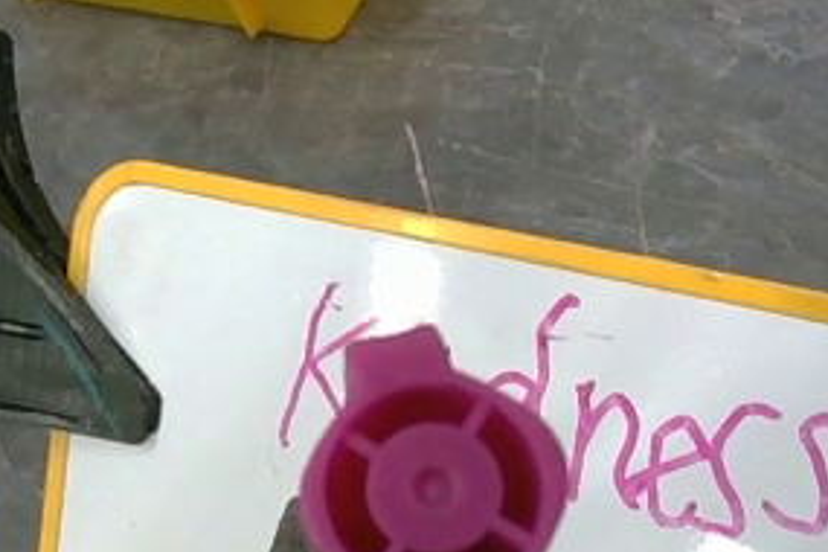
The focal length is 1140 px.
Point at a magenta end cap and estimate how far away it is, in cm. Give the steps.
Location: (437, 480)
Opposite edges: (326, 433), (555, 524)
Span in the image = √((555 − 326)² + (524 − 433)²) = 246 px
Real span ≈ 1.7 cm
Depth = focal length × real span / span in the image = 1140 × 1.7 / 246 = 7.9 cm
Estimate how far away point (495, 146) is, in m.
0.451
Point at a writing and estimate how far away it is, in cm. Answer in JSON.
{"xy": [669, 472], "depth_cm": 23.5}
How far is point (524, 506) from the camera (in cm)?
7.9
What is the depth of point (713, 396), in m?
0.230
